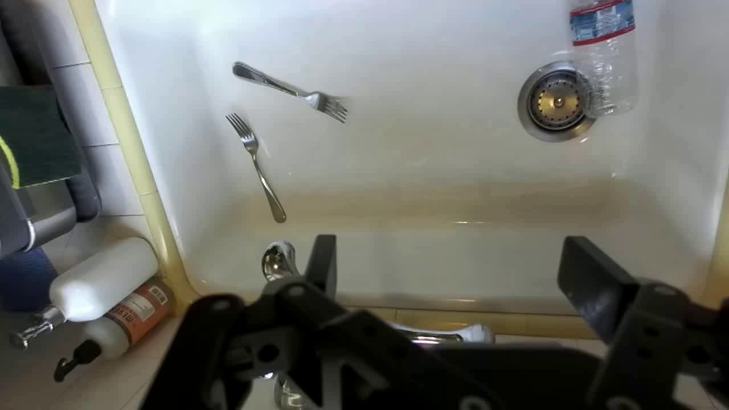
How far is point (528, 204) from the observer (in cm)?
65.7

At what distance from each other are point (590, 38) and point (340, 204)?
1.459ft

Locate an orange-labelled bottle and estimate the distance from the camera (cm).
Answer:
(135,315), 60.5 cm

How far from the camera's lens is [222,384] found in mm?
86

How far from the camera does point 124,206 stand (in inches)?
24.92

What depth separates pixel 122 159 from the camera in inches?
23.62

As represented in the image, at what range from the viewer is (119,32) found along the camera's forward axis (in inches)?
21.90

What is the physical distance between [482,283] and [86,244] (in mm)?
630

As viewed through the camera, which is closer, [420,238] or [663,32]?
[663,32]

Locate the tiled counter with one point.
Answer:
(94, 117)

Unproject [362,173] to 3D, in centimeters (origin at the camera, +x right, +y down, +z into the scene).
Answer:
(-0.8, -5.6, 70.7)

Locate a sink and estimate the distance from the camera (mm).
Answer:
(427, 153), 668 mm

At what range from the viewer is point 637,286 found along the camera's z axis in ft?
0.410

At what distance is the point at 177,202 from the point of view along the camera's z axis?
0.651m

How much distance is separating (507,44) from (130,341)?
674mm

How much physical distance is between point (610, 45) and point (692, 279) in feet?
1.021

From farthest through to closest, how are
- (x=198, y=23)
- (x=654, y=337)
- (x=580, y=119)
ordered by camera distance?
(x=198, y=23) > (x=580, y=119) > (x=654, y=337)

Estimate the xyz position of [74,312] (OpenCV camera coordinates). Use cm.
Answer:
(-37.1, 13.4, 53.0)

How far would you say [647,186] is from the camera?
0.575m

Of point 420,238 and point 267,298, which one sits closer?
point 267,298
